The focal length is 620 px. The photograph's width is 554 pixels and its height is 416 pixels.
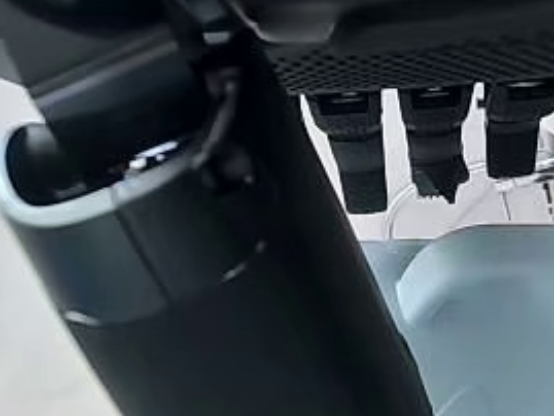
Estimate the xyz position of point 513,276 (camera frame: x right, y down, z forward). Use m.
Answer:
(0.060, 0.018, 0.152)

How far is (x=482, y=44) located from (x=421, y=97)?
57 millimetres

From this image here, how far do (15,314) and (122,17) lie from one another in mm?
1191

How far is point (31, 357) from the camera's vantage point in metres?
1.206

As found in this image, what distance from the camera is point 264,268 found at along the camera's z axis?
67 mm

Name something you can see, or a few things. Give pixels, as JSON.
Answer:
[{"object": "mug", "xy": [526, 342]}]

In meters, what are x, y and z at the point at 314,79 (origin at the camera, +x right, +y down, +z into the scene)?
(0.006, -0.019, 0.096)

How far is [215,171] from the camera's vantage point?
64 millimetres

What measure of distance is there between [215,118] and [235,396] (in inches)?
1.23

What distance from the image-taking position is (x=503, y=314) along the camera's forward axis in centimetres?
15.4

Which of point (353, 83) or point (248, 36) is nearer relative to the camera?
point (248, 36)

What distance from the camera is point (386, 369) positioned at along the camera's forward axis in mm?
77

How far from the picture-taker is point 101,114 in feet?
0.206

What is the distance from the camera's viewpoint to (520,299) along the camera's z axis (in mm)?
152

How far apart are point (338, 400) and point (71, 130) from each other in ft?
0.137

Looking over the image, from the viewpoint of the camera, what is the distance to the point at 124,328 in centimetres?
6.8
